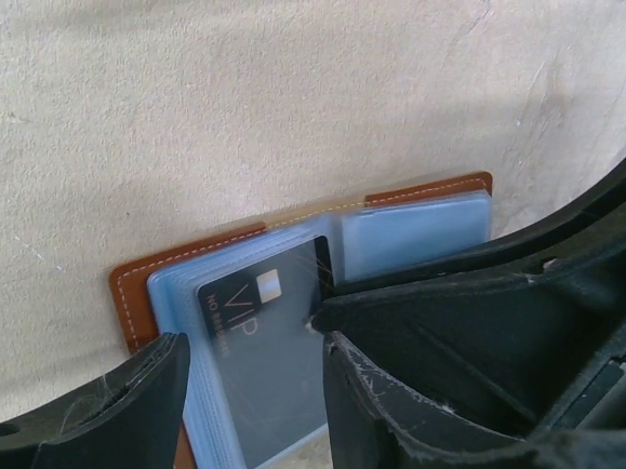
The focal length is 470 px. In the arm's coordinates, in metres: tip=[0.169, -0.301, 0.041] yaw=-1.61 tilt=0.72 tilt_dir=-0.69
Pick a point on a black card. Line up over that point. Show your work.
Black card: at (260, 303)
Going straight down, the gripper lands at: (229, 319)
Error right in the picture ≈ 0.013 m
Error up in the picture ≈ 0.004 m
Picture right, in the arm's axes = (cos(yaw), sin(yaw)) = (cos(-1.61), sin(-1.61)) = (-0.039, -0.999)
Picture up, in the arm's axes = (-sin(yaw), cos(yaw)) = (0.999, -0.039)
Move = error right × picture right + error up × picture up = 0.013 × (-0.039, -0.999) + 0.004 × (0.999, -0.039) = (0.003, -0.013) m
Target = tip + move = (0.169, -0.301) + (0.003, -0.013) = (0.172, -0.314) m
Length of the move = √(0.003² + (-0.013)²) = 0.013 m
Already lined up (within 0.02 m)? 0.013 < 0.02, so yes
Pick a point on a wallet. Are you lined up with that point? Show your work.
Wallet: at (129, 276)
Going straight down, the gripper lands at: (229, 319)
Error right in the picture ≈ -0.032 m
Error up in the picture ≈ 0.018 m
Picture right, in the arm's axes = (cos(yaw), sin(yaw)) = (cos(-1.61), sin(-1.61)) = (-0.039, -0.999)
Picture up, in the arm's axes = (-sin(yaw), cos(yaw)) = (0.999, -0.039)
Move = error right × picture right + error up × picture up = -0.032 × (-0.039, -0.999) + 0.018 × (0.999, -0.039) = (0.019, 0.031) m
Target = tip + move = (0.169, -0.301) + (0.019, 0.031) = (0.188, -0.270) m
Length of the move = √(0.019² + 0.031²) = 0.036 m
Lined up (within 0.02 m)? 0.036 ≥ 0.02, so no
